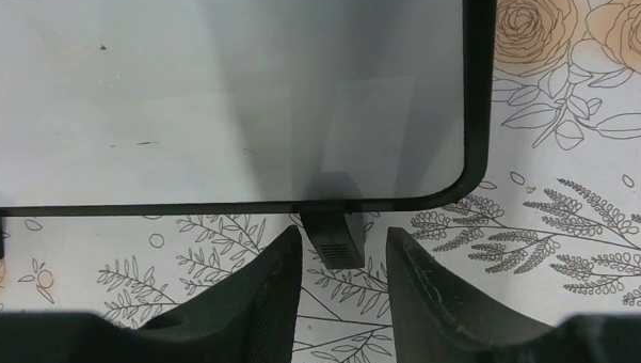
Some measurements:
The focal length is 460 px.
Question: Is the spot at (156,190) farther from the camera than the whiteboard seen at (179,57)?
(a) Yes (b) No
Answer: (a) Yes

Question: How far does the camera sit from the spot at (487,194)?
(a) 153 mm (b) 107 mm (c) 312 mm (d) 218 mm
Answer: (a) 153 mm

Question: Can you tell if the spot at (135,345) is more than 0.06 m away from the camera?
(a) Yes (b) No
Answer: (b) No

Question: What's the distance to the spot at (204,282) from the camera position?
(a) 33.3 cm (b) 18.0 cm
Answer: (b) 18.0 cm

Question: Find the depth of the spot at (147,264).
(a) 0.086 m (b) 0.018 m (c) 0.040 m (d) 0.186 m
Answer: (d) 0.186 m

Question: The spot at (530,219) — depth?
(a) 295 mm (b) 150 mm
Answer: (b) 150 mm

